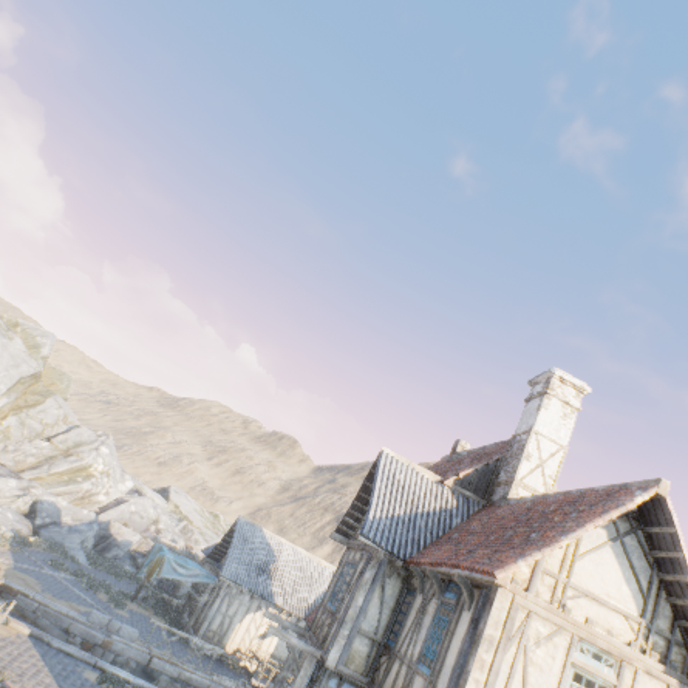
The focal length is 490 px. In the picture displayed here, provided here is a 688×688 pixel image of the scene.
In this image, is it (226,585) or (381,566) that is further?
(226,585)

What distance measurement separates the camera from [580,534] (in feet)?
27.7

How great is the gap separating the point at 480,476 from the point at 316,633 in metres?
7.09

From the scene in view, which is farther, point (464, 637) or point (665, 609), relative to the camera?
point (665, 609)

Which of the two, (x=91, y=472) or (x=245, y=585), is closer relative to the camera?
(x=245, y=585)

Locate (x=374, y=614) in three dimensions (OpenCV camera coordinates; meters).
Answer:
(0.80, 6.97, 12.19)

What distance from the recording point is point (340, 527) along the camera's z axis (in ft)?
54.6

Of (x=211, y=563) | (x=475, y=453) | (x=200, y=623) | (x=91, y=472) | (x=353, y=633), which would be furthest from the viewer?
(x=91, y=472)

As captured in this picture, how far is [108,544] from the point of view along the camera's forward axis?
1354 inches

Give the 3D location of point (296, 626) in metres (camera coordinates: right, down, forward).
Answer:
(-1.45, 8.77, 14.65)

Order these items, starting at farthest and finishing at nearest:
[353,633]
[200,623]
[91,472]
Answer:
1. [91,472]
2. [200,623]
3. [353,633]

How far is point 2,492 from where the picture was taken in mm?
31208

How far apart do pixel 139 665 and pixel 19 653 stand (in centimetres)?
658

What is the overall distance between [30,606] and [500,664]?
18.7 metres

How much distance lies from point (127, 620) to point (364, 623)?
1582 cm

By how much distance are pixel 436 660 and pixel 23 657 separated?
12.4 metres

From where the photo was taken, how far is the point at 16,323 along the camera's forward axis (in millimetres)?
40436

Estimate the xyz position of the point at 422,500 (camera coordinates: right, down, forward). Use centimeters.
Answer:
(242, 483, 1473)

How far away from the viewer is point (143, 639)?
2075cm

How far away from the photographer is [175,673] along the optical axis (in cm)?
1938

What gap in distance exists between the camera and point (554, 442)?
15.4m

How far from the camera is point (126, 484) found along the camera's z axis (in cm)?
3868

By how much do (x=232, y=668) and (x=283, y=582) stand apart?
4.79 metres
